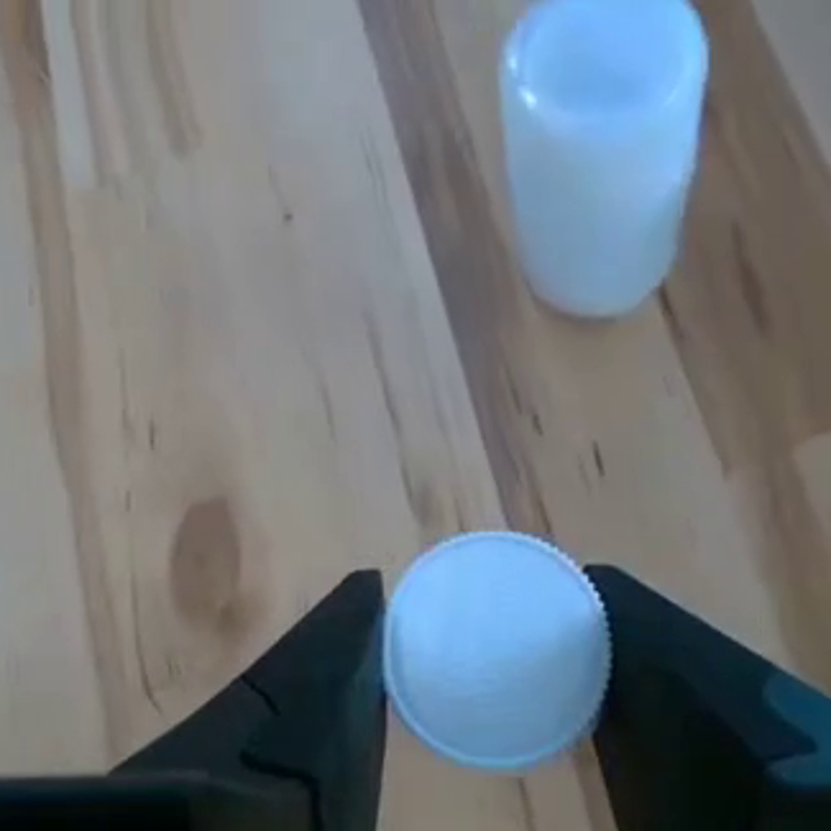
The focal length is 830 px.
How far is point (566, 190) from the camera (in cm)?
13.7
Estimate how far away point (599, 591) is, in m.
0.095
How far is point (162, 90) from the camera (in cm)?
21.9
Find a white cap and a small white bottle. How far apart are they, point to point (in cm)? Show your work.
White cap: pixel (492, 627), depth: about 9.1 cm
Small white bottle: pixel (602, 54), depth: about 12.6 cm
Difference across the image: about 8.3 cm
Depth difference = 12.6 - 9.1 = 3.5 cm
Straight-line distance = sqrt(difference across the image^2 + depth difference^2) = sqrt(8.3^2 + 3.5^2) = 9.0 cm
